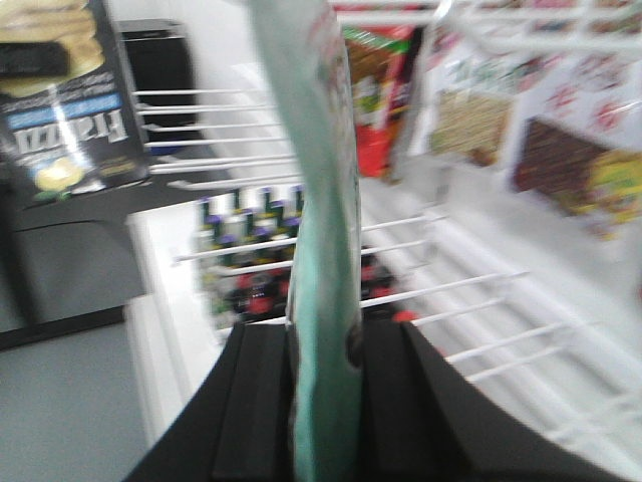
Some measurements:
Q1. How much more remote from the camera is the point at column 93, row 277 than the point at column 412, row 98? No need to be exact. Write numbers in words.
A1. One hundred thirty-five centimetres

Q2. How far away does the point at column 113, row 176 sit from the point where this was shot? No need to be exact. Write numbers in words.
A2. Forty-three centimetres

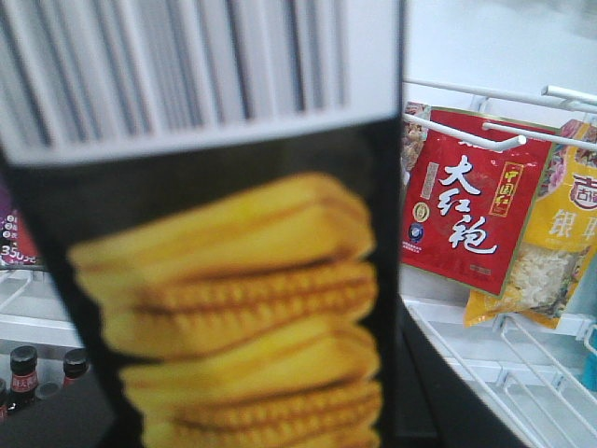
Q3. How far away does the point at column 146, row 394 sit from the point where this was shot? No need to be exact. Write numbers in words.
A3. Six centimetres

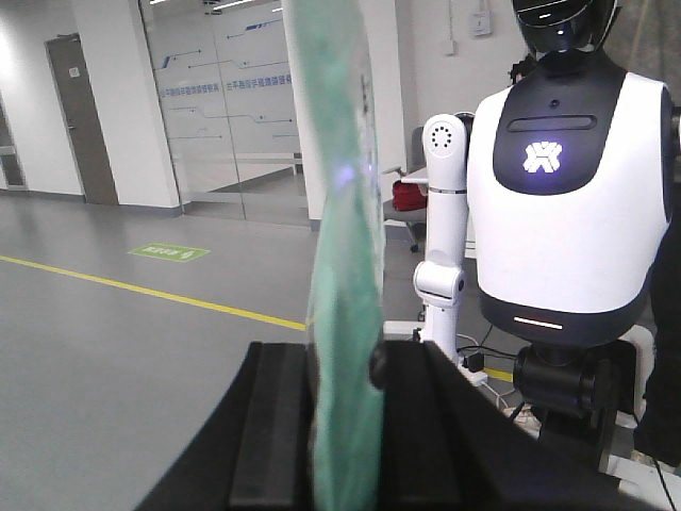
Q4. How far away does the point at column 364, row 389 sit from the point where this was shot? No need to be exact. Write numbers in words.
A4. Nine centimetres

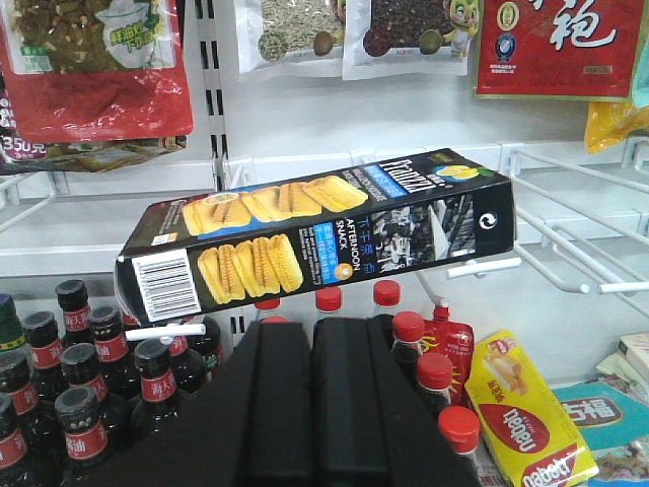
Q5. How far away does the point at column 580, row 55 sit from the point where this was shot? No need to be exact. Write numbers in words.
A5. Forty-nine centimetres

